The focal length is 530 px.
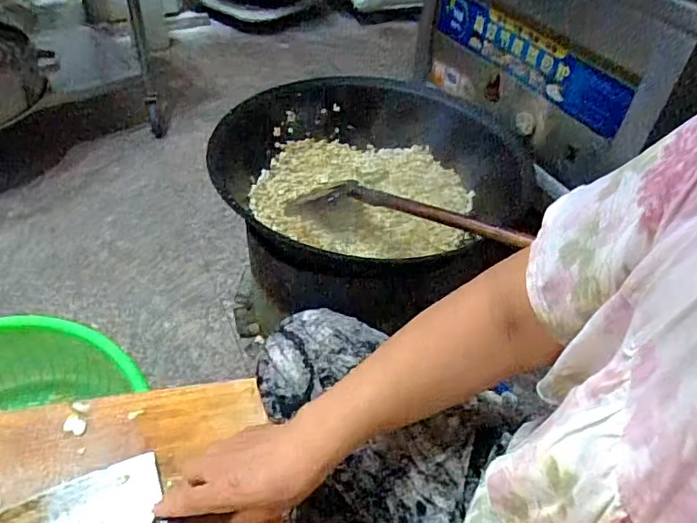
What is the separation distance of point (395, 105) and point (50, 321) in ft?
2.761

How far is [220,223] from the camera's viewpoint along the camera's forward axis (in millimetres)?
1337

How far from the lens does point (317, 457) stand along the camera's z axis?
42.4 centimetres

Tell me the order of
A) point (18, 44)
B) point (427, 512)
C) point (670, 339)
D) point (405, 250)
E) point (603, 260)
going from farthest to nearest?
1. point (18, 44)
2. point (405, 250)
3. point (427, 512)
4. point (603, 260)
5. point (670, 339)

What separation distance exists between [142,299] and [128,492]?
699mm

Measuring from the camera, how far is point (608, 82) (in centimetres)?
87.7

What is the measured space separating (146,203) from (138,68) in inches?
18.97

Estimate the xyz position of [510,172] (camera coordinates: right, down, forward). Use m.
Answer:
(0.325, -0.178, 1.062)

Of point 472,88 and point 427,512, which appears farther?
point 472,88

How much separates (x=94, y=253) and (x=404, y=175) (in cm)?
71.1

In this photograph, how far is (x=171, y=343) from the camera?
1.057m

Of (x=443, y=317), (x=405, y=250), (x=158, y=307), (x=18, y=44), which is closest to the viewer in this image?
(x=443, y=317)

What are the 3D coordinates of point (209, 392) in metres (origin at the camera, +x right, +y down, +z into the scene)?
(-0.152, 0.142, 0.575)

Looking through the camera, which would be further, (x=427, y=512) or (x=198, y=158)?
(x=198, y=158)

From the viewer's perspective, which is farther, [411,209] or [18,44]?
[18,44]

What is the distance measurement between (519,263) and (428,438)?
7.94 inches

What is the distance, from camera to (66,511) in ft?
1.554

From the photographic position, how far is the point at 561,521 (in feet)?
0.979

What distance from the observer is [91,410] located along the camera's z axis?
548 millimetres

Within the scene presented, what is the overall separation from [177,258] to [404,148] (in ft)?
1.913

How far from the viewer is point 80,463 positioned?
19.97 inches

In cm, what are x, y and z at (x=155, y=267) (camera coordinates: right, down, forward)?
(-43.6, 1.3, 119.5)

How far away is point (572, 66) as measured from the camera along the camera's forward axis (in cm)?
92.6
